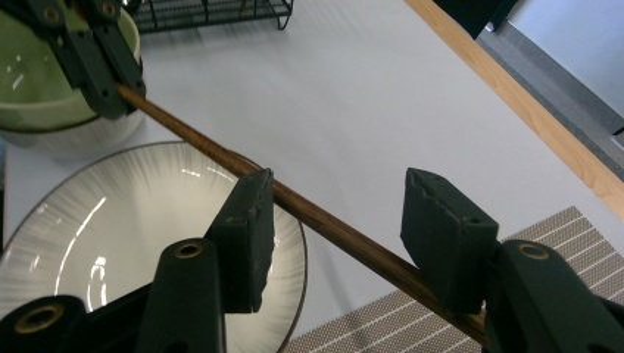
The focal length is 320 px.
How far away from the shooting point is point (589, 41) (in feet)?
4.500

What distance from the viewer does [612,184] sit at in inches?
14.30

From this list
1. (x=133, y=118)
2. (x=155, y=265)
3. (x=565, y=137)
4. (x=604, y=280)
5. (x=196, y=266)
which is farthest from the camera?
(x=565, y=137)

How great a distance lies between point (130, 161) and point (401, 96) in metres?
0.285

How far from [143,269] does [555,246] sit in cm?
34.5

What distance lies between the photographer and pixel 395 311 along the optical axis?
238mm

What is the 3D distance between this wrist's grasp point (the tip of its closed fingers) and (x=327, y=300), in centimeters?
15.0

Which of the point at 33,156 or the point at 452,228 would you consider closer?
the point at 452,228

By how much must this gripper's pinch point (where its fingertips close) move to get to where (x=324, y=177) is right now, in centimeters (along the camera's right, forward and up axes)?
(0.4, 18.2, 0.5)

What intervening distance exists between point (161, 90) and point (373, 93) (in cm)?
22.8

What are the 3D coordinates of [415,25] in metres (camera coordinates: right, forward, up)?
(0.151, 0.458, 0.216)

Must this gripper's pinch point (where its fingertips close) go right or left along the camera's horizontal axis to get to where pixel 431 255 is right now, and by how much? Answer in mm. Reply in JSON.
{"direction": "right", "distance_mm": 21}

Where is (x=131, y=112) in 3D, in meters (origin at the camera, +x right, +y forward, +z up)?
(-0.094, 0.167, 0.033)

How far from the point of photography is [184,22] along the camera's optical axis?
0.346m

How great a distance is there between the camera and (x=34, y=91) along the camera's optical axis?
0.257m

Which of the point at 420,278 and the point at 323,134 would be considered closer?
the point at 420,278

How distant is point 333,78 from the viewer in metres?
0.370

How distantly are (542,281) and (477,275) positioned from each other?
0.014 metres

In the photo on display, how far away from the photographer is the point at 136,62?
0.171 meters

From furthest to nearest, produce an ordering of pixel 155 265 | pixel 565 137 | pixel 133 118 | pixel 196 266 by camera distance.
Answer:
pixel 565 137 > pixel 133 118 > pixel 155 265 > pixel 196 266

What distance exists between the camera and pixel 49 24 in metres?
0.138

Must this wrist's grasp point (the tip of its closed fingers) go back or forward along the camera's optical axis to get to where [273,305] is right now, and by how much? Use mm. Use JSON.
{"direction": "forward", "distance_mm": 97}

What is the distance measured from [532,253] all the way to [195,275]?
2.67 inches

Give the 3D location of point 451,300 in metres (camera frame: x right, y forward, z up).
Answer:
(0.032, 0.073, -0.029)

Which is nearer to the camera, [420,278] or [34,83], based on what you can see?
[420,278]

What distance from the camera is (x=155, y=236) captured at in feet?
0.767

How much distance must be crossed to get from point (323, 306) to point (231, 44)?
0.307m
